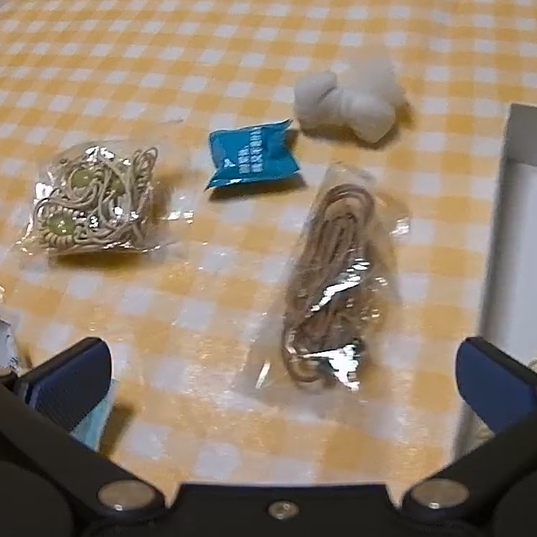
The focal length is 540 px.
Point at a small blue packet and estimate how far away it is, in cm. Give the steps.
Location: (254, 153)
Opposite edges: (212, 160), (288, 149)
Apparent size = √((288 - 212)² + (160 - 149)²) = 77 px
True size ≈ 5.3 cm
Depth = focal length · true size / apparent size = 540 · 5.3 / 77 = 37.2 cm
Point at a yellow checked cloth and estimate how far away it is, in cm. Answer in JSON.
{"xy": [126, 40], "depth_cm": 47.3}
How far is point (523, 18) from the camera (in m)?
0.420
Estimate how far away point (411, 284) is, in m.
0.287
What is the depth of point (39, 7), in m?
0.536
